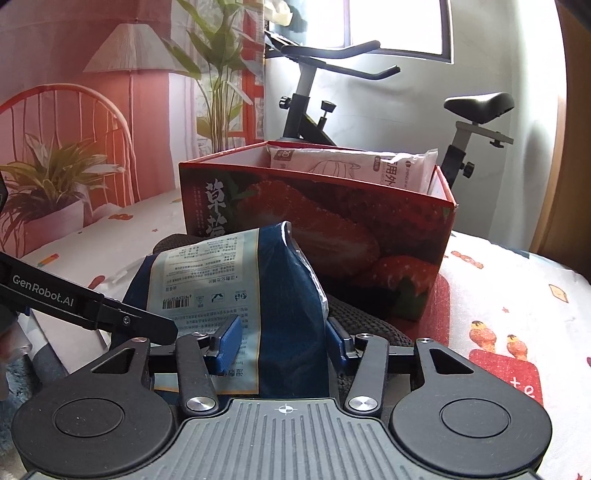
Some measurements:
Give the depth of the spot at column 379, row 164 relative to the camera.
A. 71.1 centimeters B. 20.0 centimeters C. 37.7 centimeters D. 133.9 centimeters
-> C
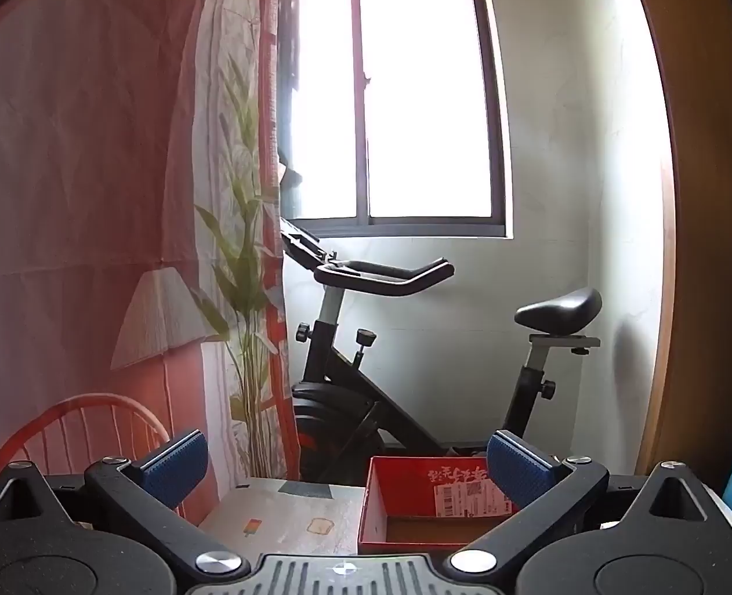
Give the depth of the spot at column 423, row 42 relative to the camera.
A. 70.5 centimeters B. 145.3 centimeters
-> B
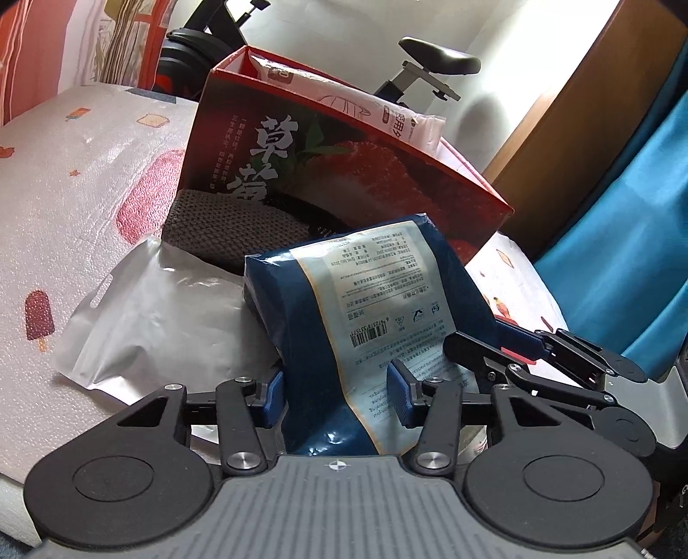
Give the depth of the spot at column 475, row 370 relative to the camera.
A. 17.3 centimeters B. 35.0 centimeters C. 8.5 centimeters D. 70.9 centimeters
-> A
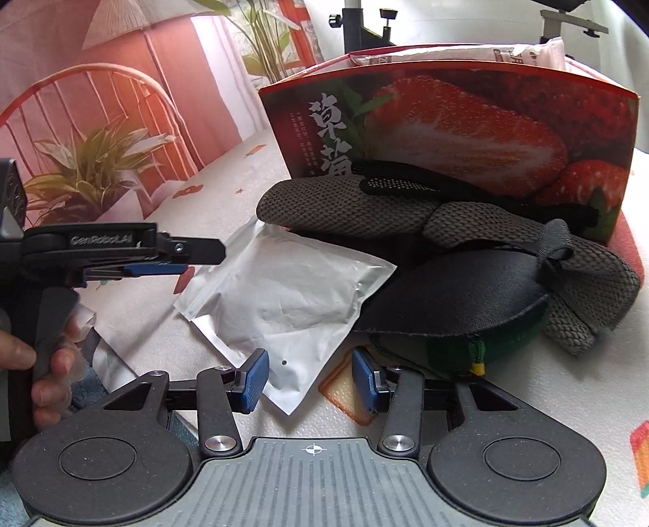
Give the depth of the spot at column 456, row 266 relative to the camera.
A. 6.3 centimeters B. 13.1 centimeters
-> B
